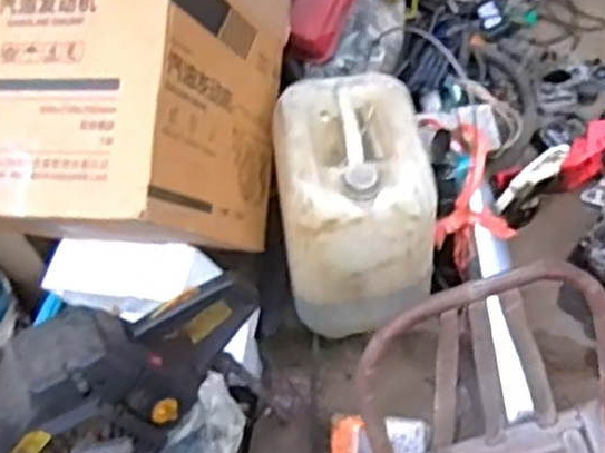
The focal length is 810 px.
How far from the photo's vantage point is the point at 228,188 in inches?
46.02

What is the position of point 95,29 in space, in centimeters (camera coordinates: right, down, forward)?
(-25.0, -24.3, 100.8)

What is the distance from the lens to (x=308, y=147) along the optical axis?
118.8 cm

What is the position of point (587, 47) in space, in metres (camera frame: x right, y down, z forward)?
(0.644, -0.403, 1.751)

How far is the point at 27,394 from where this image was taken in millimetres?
995

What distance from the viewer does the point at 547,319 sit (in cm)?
138.3

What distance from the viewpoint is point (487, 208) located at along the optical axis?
4.298ft

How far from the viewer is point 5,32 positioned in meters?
1.039

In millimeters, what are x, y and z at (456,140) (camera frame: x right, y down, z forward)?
(270, -149, 1374)

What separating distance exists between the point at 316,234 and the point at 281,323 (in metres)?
0.375

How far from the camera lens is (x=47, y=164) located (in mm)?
1004

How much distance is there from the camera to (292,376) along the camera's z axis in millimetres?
1519

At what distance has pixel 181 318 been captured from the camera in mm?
1096
